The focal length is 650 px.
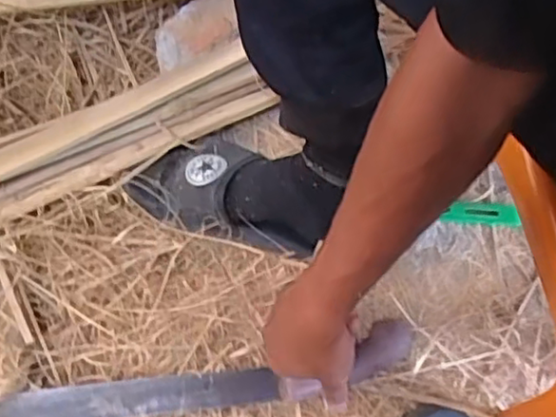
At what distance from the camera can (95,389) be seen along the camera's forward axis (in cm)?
60.4

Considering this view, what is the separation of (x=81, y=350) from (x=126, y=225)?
5.28 inches

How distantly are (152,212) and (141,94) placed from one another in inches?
4.82

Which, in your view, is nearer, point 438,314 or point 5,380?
point 5,380

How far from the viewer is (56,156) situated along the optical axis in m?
0.638

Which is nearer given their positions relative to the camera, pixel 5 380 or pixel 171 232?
pixel 5 380

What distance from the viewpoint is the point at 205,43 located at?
72.6cm

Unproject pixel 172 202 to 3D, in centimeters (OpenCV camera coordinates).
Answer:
(-10.7, -0.7, 64.8)

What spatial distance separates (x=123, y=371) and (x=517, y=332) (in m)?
0.389

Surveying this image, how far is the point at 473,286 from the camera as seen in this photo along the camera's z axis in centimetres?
70.3

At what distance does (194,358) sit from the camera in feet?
2.037

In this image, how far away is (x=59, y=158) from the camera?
0.639 m

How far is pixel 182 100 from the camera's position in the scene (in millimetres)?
681

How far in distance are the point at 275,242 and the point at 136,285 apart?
145mm

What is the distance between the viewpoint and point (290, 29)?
52.4 centimetres

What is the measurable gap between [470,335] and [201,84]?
1.240 feet

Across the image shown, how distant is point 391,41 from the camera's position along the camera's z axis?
0.778 metres

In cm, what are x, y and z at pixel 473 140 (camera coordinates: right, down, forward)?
(11.0, -4.0, 37.7)

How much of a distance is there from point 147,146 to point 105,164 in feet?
0.160

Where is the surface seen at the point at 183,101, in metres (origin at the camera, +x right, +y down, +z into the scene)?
(-0.102, -0.115, 0.682)
